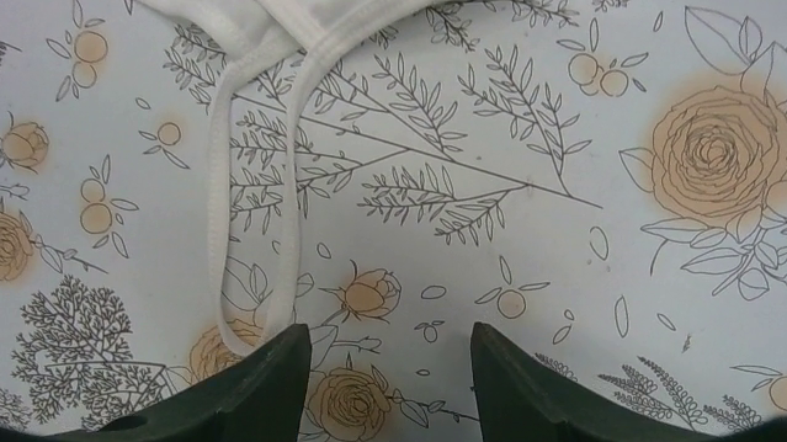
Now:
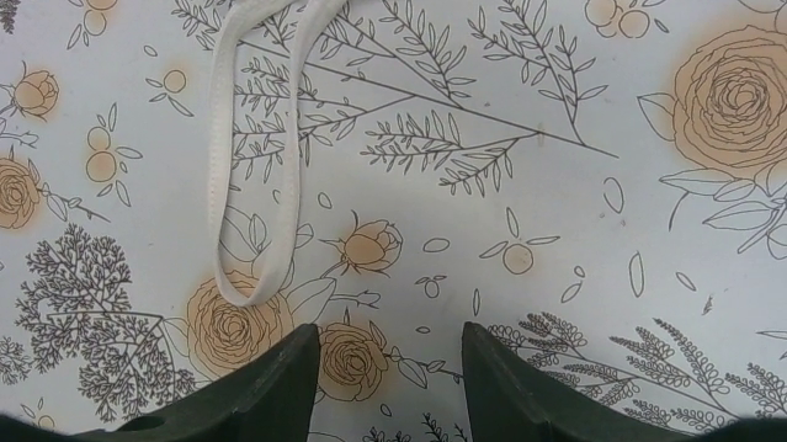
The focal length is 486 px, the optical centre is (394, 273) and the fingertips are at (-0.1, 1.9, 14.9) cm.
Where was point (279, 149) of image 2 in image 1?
[277, 201]
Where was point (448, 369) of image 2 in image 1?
[448, 409]
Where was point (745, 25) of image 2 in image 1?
[715, 85]
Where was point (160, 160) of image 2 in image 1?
[157, 212]
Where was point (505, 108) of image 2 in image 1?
[496, 162]
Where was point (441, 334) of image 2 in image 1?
[441, 376]
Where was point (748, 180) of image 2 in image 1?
[720, 228]
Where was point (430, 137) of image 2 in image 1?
[425, 189]
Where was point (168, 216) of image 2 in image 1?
[167, 266]
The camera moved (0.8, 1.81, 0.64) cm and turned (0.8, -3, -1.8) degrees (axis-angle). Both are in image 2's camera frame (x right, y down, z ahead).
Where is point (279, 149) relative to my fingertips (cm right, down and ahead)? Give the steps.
In image 1: (277, 201)
Lens distortion: small
With the camera's turn undone = (277, 201) rotated by (-0.8, 3, 1.8) degrees = (306, 205)
Shift in y = 205 - 149 = 56 px
Pixels from centre = 205 - 273 = -68 px
Depth = (focal length * move down - pixels from centre * move ahead) / shift = (486 * 1.81 - (-68) * 0.64) / 56 = (879.66 - (-43.52)) / 56 = 923.18 / 56 = 16.5 cm
Right of the camera = (x - centre x) * depth / focal length = (279 - 394) * 16.5 / 486 = -3.9 cm
Down from the camera = (y - centre y) * depth / focal length = (149 - 273) * 16.5 / 486 = -4.2 cm
Offset = (right, down, depth) - fingertips = (-3.9, -4.2, 16.5) - (-0.1, 1.9, 14.9) = (-3.8, -6.1, 1.6) cm
Would the fingertips close on that exact spot? no
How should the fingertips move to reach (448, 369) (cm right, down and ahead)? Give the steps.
In image 1: (448, 409)
Lens distortion: small
With the camera's turn undone = (448, 409) rotated by (-0.8, 3, 1.8) degrees = (470, 419)
Shift in y = 419 - 369 = 50 px
Pixels from centre = 419 - 273 = 146 px
Depth = (focal length * move down - pixels from centre * move ahead) / shift = (486 * 1.81 - 146 * 0.64) / 50 = (879.66 - 93.44) / 50 = 786.22 / 50 = 15.7 cm
Right of the camera = (x - centre x) * depth / focal length = (448 - 394) * 15.7 / 486 = 1.7 cm
Down from the camera = (y - centre y) * depth / focal length = (369 - 273) * 15.7 / 486 = 3.1 cm
Offset = (right, down, depth) - fingertips = (1.7, 3.1, 15.7) - (-0.1, 1.9, 14.9) = (1.8, 1.2, 0.8) cm
Would the fingertips close on that exact spot? maybe
